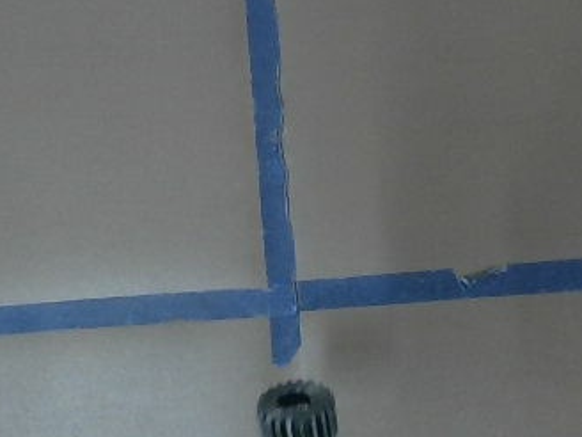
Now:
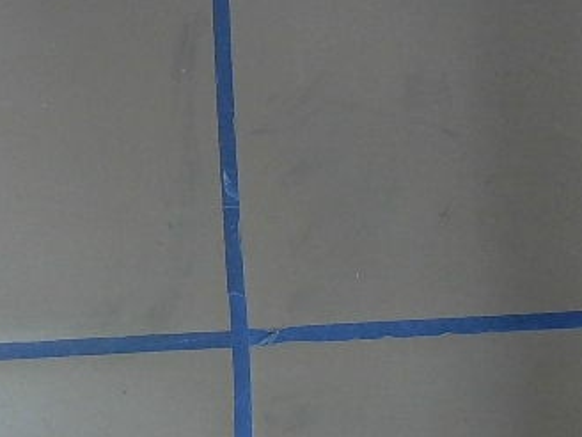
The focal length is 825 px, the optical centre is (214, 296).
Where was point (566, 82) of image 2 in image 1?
out of view
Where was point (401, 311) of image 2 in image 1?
out of view
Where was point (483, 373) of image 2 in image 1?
out of view
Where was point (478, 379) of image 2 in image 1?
out of view
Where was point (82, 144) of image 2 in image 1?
out of view
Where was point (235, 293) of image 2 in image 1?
out of view
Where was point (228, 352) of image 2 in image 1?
out of view
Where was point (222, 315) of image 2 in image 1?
out of view
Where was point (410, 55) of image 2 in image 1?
out of view
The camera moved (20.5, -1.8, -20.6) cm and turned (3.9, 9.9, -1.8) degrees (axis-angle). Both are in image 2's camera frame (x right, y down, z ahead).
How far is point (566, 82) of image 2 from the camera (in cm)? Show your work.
In image 1: out of view, so can't triangulate
Estimated depth ≈ 48.7 cm
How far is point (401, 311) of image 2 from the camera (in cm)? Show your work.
In image 1: out of view, so can't triangulate
Estimated depth ≈ 48.6 cm
